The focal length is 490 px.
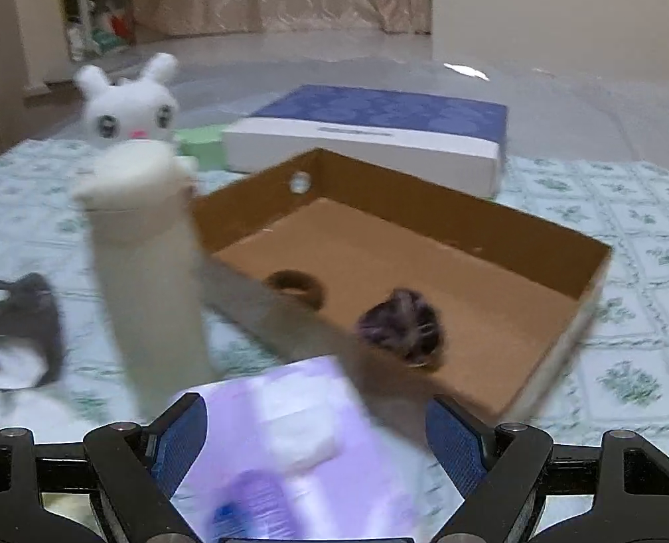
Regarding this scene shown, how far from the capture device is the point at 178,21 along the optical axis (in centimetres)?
203.9

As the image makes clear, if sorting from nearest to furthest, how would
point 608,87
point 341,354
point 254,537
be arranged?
point 254,537, point 341,354, point 608,87

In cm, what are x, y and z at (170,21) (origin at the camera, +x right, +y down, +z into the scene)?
(-75.7, -118.6, 204.3)

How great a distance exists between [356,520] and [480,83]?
1.055 meters

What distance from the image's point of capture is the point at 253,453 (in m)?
0.209

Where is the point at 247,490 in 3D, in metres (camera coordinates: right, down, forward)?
(-0.037, 0.093, 0.195)

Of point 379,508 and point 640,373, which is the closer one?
point 379,508

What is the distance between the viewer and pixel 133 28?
2.034 metres

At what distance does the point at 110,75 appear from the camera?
1470 millimetres

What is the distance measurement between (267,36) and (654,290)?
191.5 cm

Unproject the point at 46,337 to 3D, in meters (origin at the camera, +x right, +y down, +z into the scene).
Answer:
(-0.225, 0.050, 0.340)

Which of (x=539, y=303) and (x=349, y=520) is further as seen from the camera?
(x=539, y=303)

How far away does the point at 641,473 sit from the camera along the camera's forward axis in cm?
7.3

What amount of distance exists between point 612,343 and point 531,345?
0.238 ft

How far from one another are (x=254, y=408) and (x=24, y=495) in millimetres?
179

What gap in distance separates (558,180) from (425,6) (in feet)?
4.860

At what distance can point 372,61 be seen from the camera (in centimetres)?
121.0

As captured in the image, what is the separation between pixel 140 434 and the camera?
93 mm

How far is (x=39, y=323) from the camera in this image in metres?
0.351

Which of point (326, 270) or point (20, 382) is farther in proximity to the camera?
point (326, 270)

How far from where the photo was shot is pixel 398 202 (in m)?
0.500

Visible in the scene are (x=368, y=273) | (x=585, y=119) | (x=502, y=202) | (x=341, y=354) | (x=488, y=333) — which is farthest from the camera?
(x=585, y=119)

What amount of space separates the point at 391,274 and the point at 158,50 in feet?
5.908
